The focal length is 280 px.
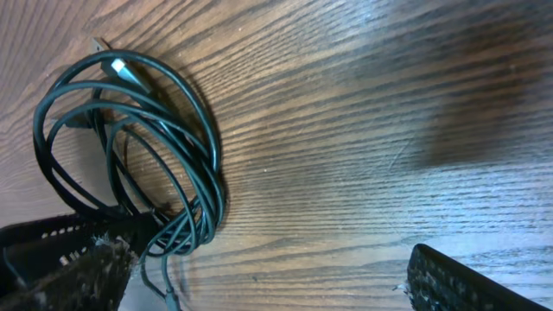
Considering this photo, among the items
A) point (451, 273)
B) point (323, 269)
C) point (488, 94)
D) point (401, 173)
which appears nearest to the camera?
point (451, 273)

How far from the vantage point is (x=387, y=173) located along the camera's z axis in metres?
0.124

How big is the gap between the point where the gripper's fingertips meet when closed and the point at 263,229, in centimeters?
8.5

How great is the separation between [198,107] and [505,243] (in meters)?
0.154

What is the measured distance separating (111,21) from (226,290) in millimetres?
213

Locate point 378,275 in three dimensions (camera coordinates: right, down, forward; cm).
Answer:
(5.7, 6.6, 15.2)

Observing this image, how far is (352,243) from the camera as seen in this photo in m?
0.150

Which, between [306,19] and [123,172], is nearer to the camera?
[306,19]

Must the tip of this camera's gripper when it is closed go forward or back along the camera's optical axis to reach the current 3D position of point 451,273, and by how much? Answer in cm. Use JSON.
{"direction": "back", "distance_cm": 2.2}

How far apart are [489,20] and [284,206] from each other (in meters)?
0.120

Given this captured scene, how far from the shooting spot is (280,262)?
18.5 cm

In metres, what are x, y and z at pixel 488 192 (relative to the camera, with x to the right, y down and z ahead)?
(0.083, 0.015, 0.108)

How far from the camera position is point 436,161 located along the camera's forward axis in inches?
4.40

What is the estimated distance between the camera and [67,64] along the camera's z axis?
0.652ft

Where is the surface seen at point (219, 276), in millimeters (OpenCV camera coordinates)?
(-45, 101, 231)

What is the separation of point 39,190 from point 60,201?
0.043 metres

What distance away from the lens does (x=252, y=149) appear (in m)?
0.153

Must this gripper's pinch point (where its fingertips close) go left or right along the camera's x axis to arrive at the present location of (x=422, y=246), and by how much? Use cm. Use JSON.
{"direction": "right", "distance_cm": 4.8}

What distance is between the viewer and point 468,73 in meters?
0.094

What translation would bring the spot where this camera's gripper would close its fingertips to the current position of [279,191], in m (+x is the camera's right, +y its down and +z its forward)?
(0.003, -0.014, 0.063)

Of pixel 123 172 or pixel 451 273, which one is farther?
pixel 123 172

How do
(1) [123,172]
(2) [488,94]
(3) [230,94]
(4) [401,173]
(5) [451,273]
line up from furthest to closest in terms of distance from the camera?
(1) [123,172]
(3) [230,94]
(4) [401,173]
(2) [488,94]
(5) [451,273]

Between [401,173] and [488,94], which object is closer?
[488,94]

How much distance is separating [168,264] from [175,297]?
1.78 inches

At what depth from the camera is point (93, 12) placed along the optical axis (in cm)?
16.4

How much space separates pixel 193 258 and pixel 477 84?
0.228m

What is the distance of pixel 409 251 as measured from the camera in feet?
0.446
